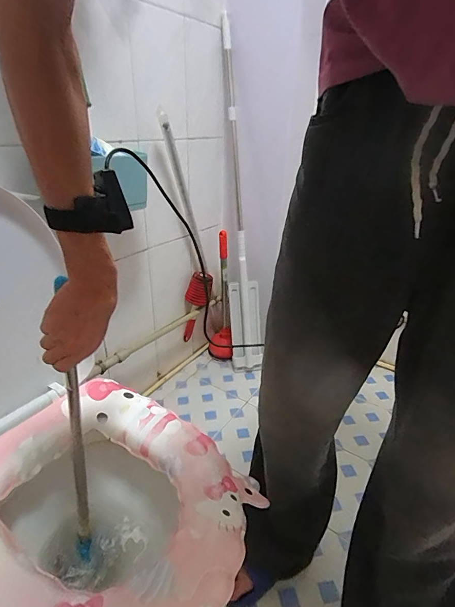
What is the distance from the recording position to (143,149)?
3.206 feet

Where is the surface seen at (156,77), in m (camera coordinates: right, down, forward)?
(-0.195, -0.618, 0.957)

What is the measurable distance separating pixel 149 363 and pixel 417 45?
1173 millimetres

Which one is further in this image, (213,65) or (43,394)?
(213,65)

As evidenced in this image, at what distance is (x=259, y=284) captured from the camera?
128.9 cm

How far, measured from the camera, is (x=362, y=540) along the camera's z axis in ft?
2.023

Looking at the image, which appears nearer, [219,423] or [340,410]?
[340,410]

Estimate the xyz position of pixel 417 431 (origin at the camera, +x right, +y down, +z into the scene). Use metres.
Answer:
(0.264, 0.177, 0.488)

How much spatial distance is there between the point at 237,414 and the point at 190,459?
66.6 cm

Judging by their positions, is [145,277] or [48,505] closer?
[48,505]

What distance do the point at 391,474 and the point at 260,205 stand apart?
90.3 cm

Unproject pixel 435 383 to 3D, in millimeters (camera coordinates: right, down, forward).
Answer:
(265, 102, 448)

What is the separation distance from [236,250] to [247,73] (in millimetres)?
552

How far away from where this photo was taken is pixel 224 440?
108.7cm

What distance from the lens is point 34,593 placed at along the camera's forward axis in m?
0.384

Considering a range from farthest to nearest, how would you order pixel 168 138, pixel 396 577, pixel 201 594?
1. pixel 168 138
2. pixel 396 577
3. pixel 201 594

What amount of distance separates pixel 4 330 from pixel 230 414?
788 mm

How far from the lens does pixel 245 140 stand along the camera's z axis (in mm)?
1126

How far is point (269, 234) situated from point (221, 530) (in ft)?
3.205

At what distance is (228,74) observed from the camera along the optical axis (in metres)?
1.158

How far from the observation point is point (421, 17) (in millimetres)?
215

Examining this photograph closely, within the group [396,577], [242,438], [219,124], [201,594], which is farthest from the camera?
[219,124]

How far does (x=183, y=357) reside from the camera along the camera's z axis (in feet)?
4.649
